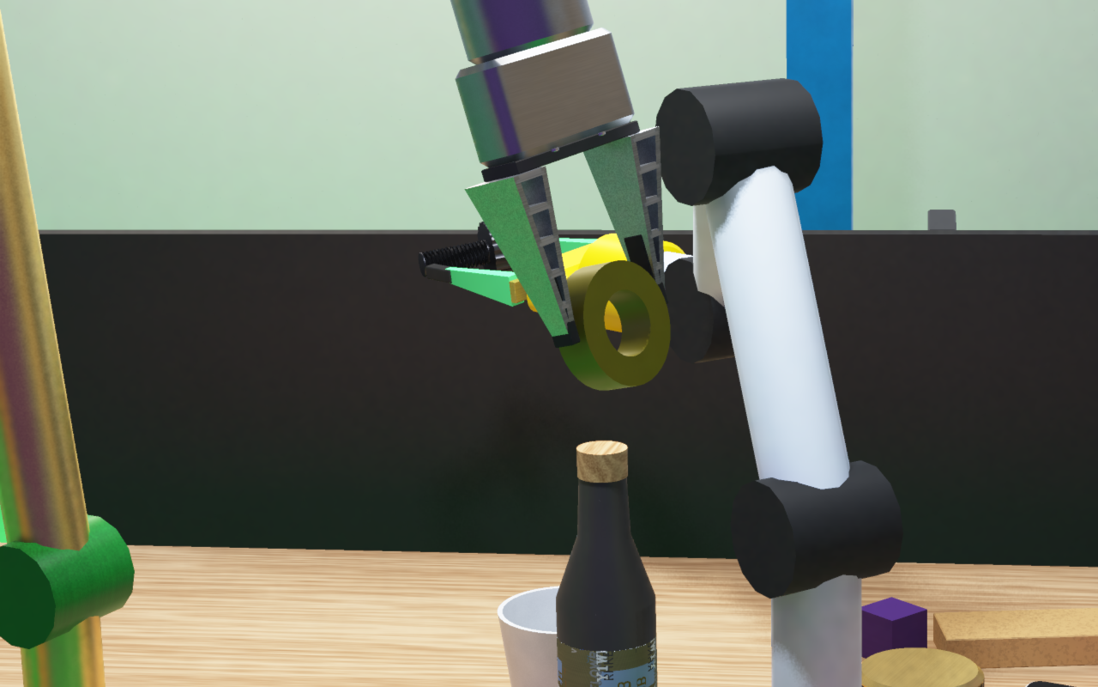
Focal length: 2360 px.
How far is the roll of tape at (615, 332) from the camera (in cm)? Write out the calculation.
Actual size ≈ 6.2 cm
Edges: (609, 389), (624, 260)
Size in the image = sqrt((624 - 609)^2 + (389 - 260)^2) = 130 px
Distance from the camera = focal length * actual size / size in the image = 2360 * 6.2 / 130 = 112.6 cm
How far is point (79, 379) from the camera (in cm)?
211.1
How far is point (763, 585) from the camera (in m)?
1.43
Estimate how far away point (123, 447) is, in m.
2.12
